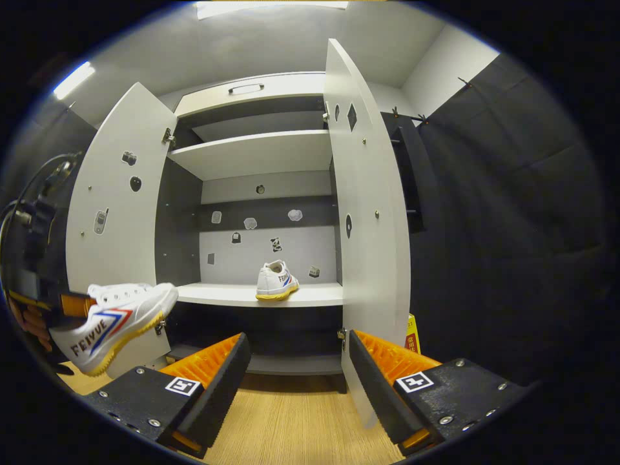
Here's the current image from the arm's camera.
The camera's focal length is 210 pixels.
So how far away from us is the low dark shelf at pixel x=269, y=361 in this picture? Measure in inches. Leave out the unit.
15.7

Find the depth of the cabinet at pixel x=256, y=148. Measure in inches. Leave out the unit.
21.3

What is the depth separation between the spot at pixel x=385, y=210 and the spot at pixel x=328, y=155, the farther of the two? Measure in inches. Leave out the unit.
17.1

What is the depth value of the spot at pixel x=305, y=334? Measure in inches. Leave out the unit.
22.9

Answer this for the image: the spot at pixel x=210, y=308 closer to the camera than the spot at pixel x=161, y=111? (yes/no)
no

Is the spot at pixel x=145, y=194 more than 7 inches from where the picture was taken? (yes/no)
yes

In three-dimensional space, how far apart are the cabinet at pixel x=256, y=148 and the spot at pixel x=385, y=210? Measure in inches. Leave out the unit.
19.4

